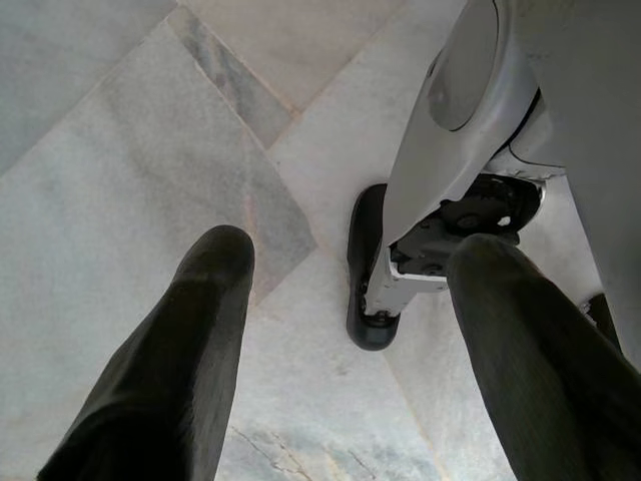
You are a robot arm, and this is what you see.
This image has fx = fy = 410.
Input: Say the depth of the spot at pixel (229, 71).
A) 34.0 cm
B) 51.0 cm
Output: B
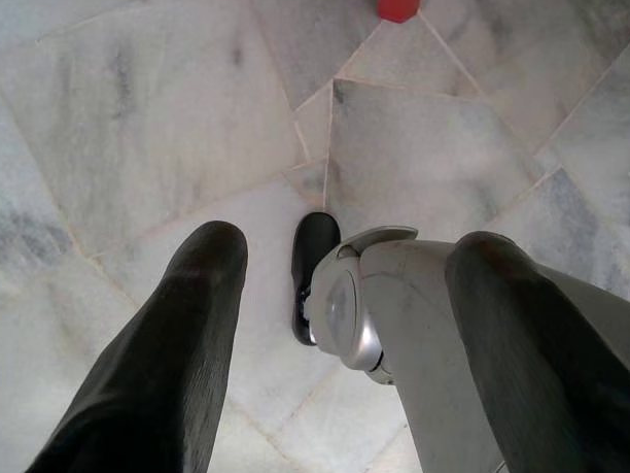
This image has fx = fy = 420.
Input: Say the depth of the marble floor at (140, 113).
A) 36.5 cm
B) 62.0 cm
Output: B
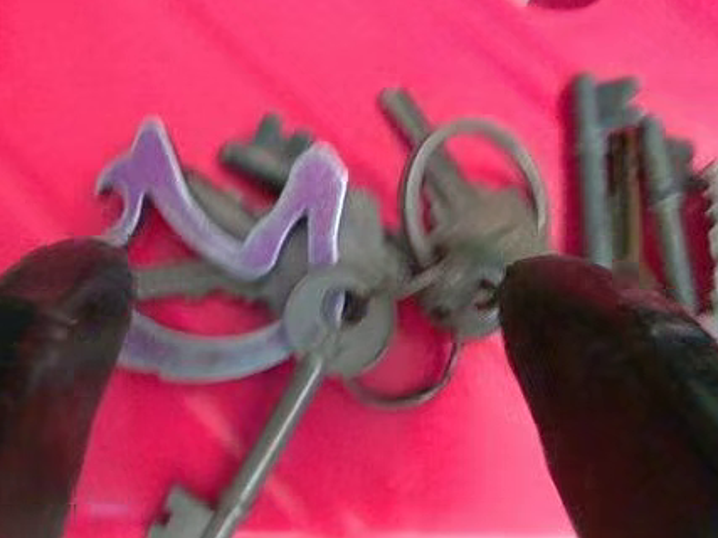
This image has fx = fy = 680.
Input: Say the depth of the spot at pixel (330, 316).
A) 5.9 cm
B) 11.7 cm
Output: B
